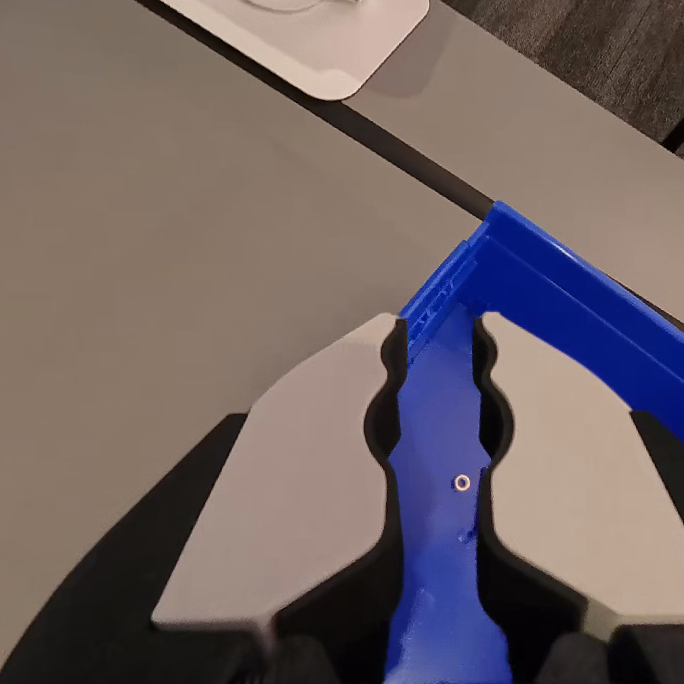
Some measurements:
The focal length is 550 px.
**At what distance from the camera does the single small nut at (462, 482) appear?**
~34.0 cm.

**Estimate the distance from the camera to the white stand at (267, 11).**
~45.9 cm.

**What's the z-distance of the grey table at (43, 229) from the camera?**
~38.5 cm.

